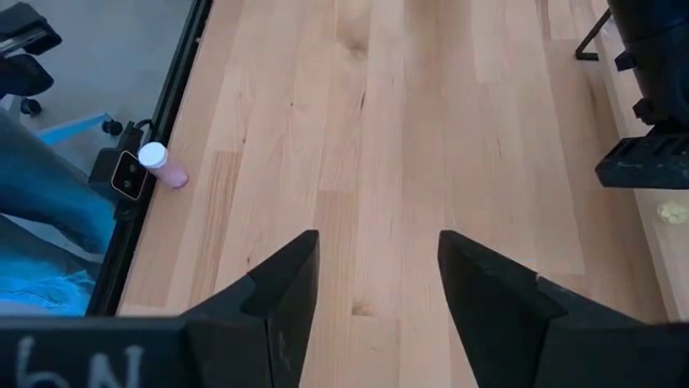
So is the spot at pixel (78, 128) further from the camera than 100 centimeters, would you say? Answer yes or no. yes
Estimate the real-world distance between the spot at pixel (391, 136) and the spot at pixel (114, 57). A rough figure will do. approximately 175 centimeters
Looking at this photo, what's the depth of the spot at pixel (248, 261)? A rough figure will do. approximately 36 centimeters
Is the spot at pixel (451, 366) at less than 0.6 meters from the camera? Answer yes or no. yes
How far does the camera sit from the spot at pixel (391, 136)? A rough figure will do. approximately 42 centimeters
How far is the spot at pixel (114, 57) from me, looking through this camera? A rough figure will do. approximately 163 centimeters
